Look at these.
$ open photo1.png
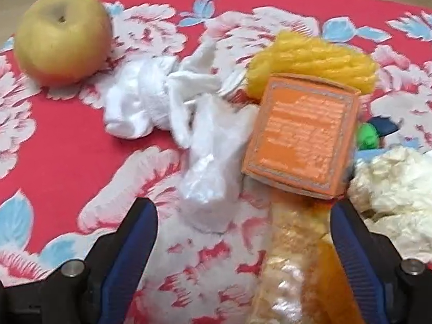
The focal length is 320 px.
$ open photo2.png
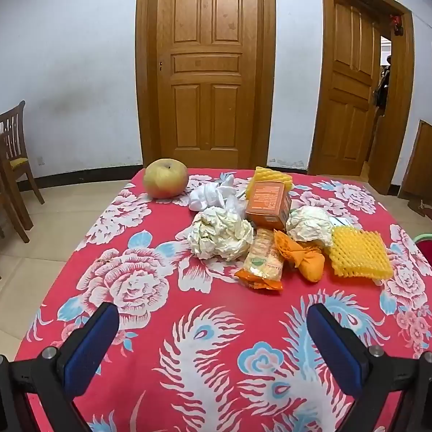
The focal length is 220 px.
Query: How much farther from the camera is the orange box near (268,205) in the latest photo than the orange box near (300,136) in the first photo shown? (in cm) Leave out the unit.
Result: 12.6
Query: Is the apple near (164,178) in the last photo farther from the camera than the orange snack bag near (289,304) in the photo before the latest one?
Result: yep
